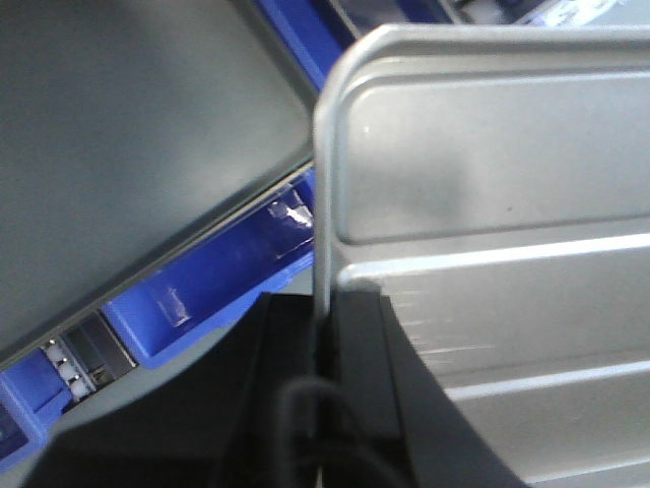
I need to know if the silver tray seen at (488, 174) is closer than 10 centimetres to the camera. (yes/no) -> No.
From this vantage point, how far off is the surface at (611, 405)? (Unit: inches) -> About 6.9 inches.
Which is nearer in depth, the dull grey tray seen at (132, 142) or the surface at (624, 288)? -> It looks like the surface at (624, 288) is nearer.
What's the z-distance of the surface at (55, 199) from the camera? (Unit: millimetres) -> I'd estimate 299 millimetres.
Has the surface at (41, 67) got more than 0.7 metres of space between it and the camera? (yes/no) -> No.
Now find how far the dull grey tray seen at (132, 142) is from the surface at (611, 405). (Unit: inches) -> My estimate is 11.0 inches.
